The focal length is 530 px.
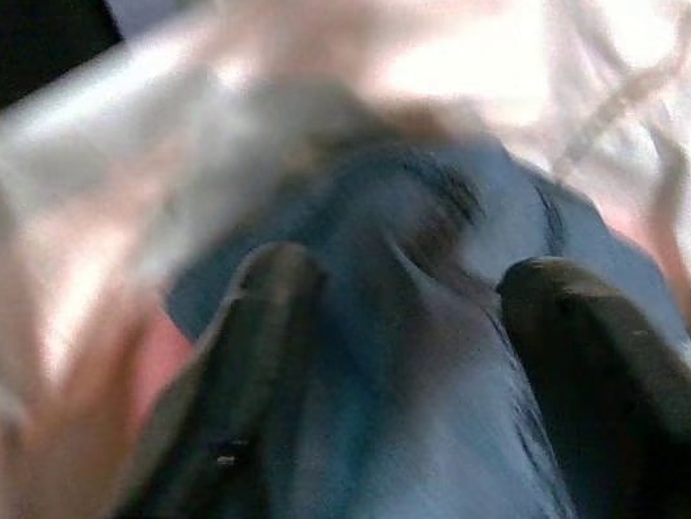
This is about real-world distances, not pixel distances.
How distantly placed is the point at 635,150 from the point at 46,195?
11.13 inches

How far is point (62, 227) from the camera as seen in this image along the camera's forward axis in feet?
0.633

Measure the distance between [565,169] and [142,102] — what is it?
0.239 m

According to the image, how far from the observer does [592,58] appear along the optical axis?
235 millimetres

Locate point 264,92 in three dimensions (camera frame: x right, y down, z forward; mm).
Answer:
(-34, -69, 217)

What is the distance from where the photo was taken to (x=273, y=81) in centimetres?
21.6

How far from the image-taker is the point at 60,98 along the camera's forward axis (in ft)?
0.557

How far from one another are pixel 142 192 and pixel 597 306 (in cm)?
18.5

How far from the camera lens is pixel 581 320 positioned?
0.239 ft

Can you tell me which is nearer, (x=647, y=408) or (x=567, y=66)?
(x=647, y=408)

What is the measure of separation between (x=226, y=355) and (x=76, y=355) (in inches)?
6.40

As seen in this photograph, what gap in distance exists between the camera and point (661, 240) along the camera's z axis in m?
0.307

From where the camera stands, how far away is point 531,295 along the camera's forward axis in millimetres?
89

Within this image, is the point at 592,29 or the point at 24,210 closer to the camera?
the point at 24,210

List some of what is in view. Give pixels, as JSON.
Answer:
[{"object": "blue garment", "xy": [401, 209]}]

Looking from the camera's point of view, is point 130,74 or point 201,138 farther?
point 201,138

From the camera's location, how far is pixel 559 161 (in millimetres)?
306

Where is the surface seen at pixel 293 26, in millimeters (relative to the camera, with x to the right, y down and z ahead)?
(-20, -90, 202)
